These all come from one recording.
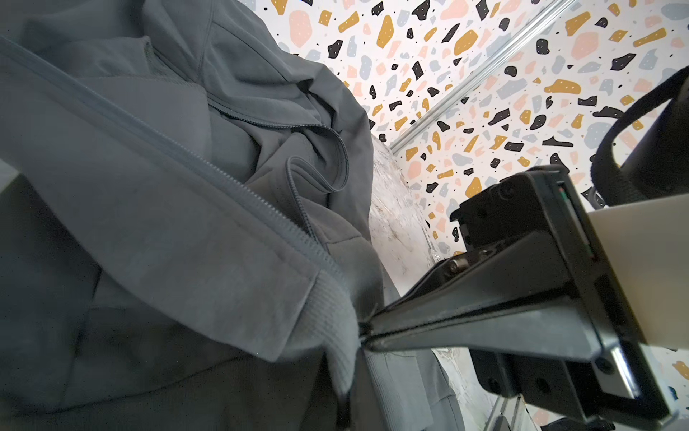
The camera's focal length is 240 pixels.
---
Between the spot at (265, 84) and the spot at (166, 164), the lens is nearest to the spot at (166, 164).
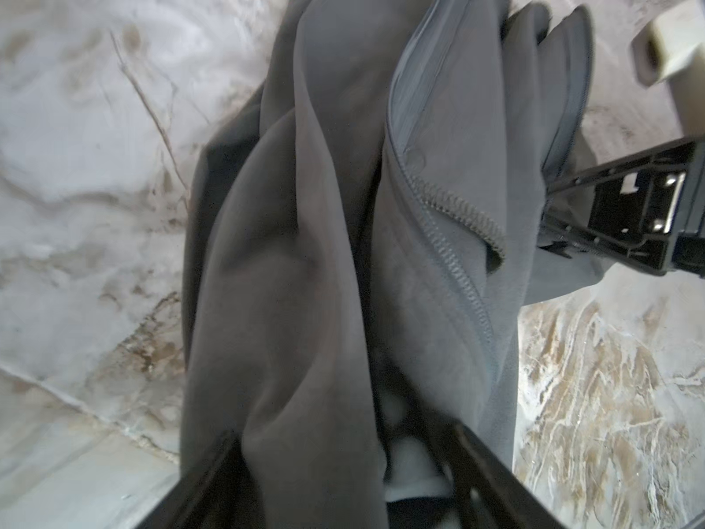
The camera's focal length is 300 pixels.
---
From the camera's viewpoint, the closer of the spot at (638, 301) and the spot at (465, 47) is the spot at (465, 47).
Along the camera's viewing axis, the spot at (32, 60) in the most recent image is 0.15 m out.
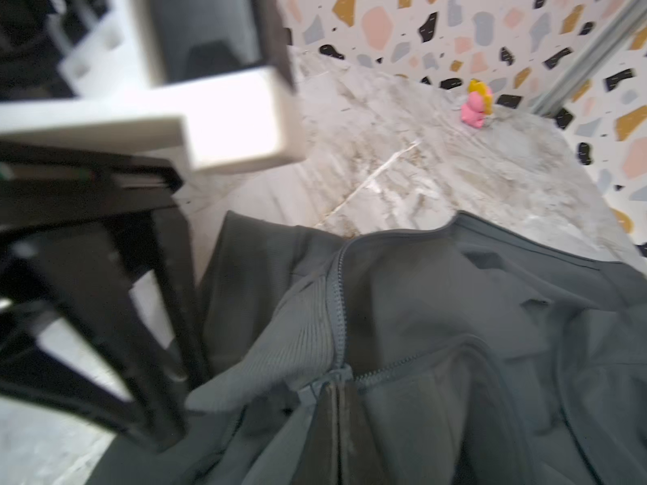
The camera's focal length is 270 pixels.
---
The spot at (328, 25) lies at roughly 0.47 m from the camera.
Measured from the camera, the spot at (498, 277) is 0.26 m away.
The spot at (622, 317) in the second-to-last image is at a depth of 0.30 m.
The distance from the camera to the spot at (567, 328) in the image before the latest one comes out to 0.27 m.
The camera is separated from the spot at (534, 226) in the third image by 0.35 m.
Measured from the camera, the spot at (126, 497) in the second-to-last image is 0.14 m away.
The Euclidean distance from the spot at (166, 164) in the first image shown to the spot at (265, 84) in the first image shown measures 0.24 m.
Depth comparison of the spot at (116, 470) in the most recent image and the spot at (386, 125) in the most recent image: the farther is the spot at (386, 125) in the most recent image.
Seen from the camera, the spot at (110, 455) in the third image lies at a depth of 0.16 m.
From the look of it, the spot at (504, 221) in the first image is 0.12 m from the camera.
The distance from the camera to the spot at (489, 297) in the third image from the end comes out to 0.09 m.
